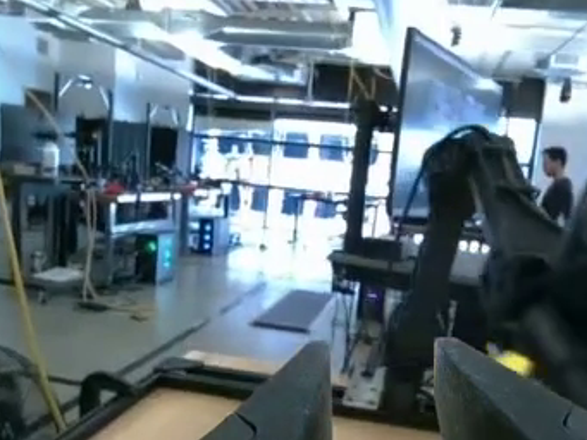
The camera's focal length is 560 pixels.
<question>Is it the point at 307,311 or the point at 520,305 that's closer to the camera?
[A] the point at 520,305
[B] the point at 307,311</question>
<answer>A</answer>
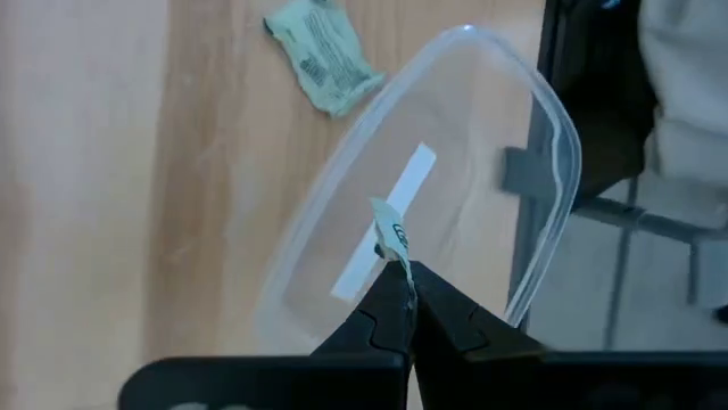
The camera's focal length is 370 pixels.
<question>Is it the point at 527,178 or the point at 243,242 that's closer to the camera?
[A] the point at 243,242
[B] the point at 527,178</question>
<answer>A</answer>
